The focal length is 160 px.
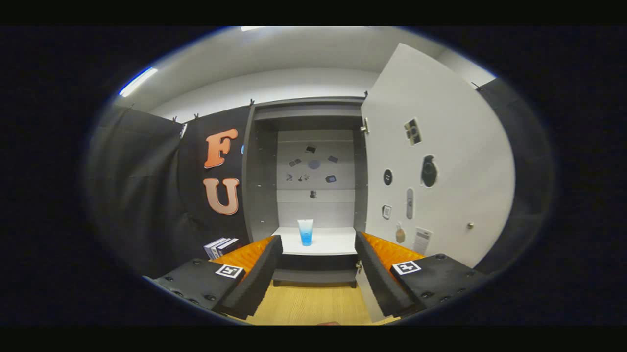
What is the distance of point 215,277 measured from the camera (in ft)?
0.19

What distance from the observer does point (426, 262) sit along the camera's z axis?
0.228 ft

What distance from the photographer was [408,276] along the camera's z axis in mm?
62

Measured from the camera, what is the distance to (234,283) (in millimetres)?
60

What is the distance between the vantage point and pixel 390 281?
0.214ft

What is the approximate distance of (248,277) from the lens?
0.07 metres

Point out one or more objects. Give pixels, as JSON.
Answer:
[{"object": "grey cabinet", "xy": [260, 186]}, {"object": "wooden floor", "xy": [308, 302]}, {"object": "back panel", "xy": [314, 171]}, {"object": "blue-and-white cup", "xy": [305, 232]}, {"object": "cabinet door", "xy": [441, 161]}, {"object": "little round knob", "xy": [470, 225]}]

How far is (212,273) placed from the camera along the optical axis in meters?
0.06

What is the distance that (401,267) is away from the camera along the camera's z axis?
0.07 meters
